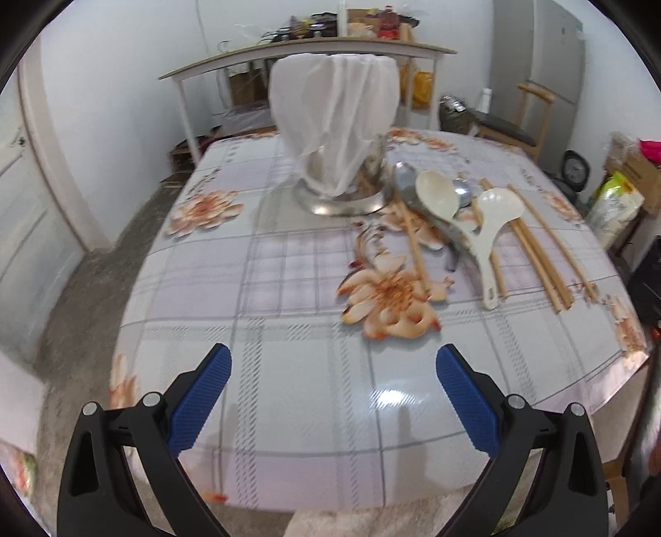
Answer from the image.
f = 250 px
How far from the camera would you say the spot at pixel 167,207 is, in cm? 119.0 cm from the camera.
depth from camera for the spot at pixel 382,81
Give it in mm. Roughly 167 mm.
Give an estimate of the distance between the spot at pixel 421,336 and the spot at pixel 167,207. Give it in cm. That's roughly 149.1 cm.
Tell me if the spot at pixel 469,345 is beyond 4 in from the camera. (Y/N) Y
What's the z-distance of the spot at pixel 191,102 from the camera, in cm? Close to 145.0 cm.
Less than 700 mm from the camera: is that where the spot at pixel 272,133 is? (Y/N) Y
